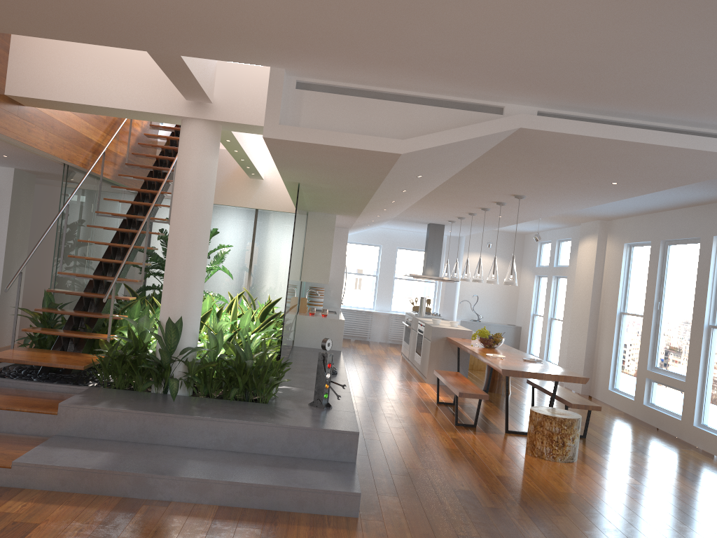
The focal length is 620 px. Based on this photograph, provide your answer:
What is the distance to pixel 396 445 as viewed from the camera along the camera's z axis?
18.1ft

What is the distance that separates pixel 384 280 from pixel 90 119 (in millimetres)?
8259

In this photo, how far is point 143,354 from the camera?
191 inches

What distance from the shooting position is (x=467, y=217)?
31.6 feet

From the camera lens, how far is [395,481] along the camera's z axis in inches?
179

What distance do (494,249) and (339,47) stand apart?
1056cm

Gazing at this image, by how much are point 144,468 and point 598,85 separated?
3527 mm

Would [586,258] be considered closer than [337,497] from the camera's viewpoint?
No

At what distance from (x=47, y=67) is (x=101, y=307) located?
2192 millimetres

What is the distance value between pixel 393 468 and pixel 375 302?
906cm

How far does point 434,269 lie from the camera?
11260 mm

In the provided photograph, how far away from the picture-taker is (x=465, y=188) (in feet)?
22.1

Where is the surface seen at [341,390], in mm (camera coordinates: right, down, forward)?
(-162, 1146, 5856)

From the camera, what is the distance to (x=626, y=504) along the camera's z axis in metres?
4.61

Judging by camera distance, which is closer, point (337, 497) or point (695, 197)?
point (337, 497)

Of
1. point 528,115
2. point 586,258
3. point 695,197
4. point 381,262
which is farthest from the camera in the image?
point 381,262

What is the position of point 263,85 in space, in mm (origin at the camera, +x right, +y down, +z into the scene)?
(-760, -1467, 4975)

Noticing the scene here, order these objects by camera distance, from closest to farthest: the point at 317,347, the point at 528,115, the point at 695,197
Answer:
the point at 528,115
the point at 695,197
the point at 317,347

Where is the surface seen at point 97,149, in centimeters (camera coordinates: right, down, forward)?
(-289, -132, 688)

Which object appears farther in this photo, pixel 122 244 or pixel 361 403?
pixel 361 403

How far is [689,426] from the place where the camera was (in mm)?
6984

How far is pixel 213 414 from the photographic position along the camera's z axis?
14.6 ft

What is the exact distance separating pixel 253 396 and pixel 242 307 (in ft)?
9.28
